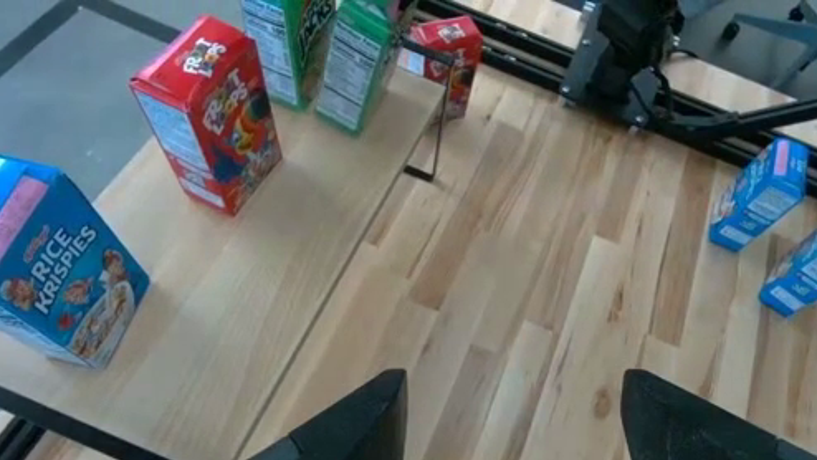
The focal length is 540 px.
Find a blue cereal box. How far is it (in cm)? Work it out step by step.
Pixel: (42, 270)
Endpoints: (2, 328), (78, 192)
Span in the image = sqrt((78 - 2)**2 + (328 - 192)**2) = 156 px
Physical span ~ 8.5 cm
Distance from the camera = focal length * physical span / span in the image = 540 * 8.5 / 156 = 29.4 cm
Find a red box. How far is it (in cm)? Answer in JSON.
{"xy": [199, 91], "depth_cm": 32.3}
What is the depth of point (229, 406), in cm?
36.3
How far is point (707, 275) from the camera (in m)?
0.656
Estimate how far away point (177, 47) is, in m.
0.326
